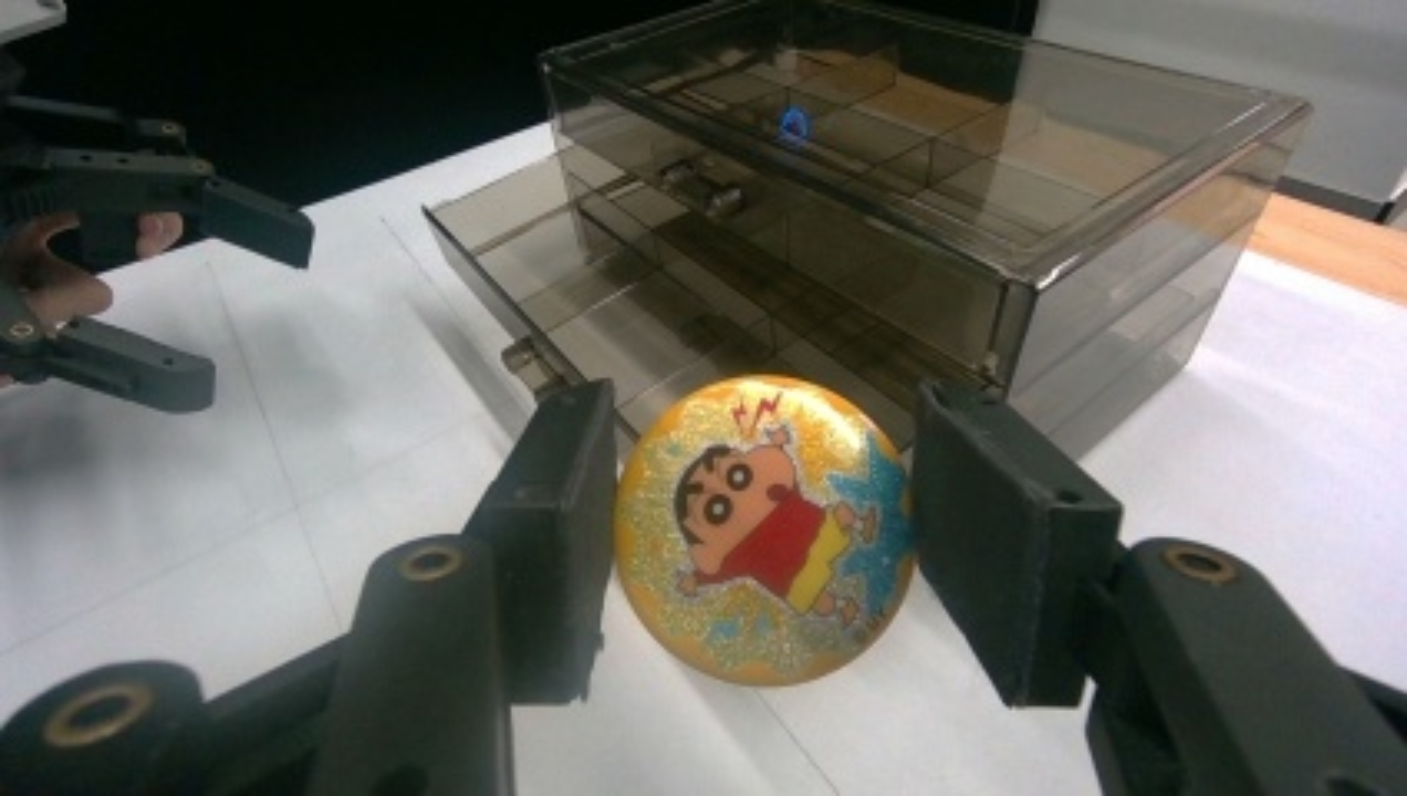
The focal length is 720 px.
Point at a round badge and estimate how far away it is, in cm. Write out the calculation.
Position in the image: (764, 538)
Opposite edges: (763, 376), (763, 684)
Apparent size = 684 − 376 = 308 px
Physical size ≈ 3.7 cm
Distance from the camera = focal length × physical size ÷ apparent size = 720 × 3.7 ÷ 308 = 8.6 cm
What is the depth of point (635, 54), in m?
0.30
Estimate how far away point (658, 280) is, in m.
0.33
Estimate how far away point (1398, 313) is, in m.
0.28
